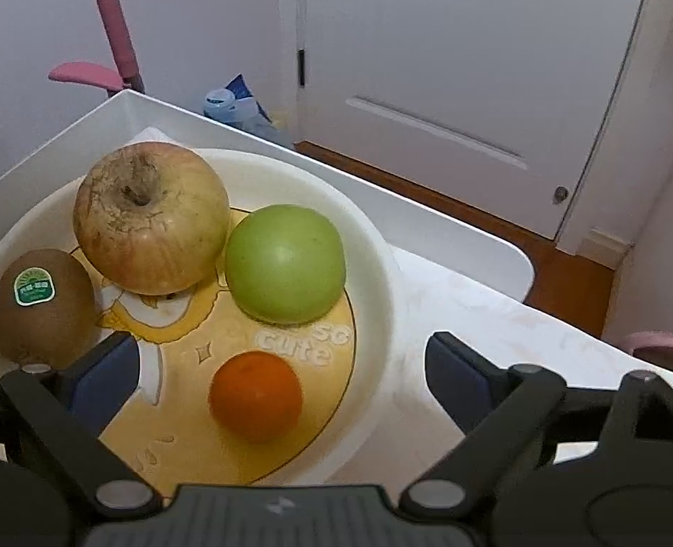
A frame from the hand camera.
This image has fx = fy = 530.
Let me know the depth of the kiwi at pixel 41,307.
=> Depth: 8 inches.
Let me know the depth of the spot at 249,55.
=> Depth: 46 inches.
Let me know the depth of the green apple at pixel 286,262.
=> Depth: 9 inches.
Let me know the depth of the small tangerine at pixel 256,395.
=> Depth: 8 inches.
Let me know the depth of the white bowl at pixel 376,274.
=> Depth: 9 inches.
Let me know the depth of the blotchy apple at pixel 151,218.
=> Depth: 8 inches.
